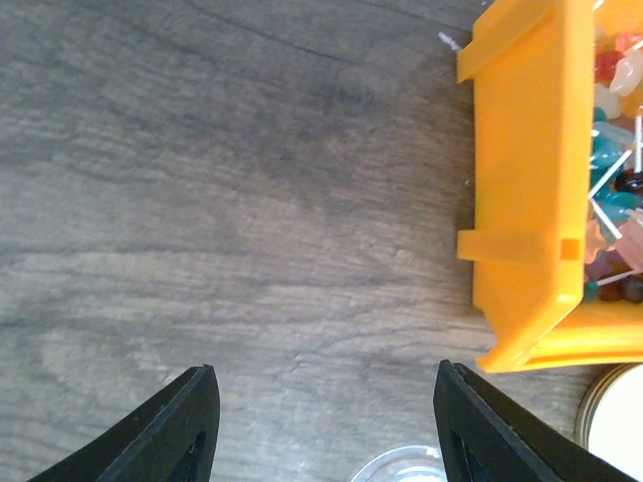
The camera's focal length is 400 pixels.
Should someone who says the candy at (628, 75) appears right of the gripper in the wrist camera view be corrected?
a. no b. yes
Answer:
a
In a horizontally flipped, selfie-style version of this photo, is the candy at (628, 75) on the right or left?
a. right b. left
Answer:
b
